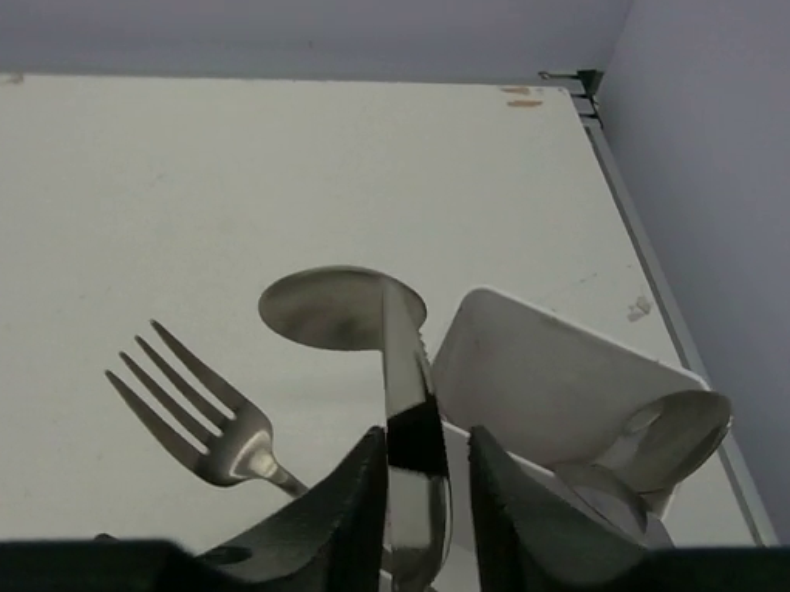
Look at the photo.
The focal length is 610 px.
Am I, at my fingertips, closer than 2 inches to the utensil at (419, 504)?
yes
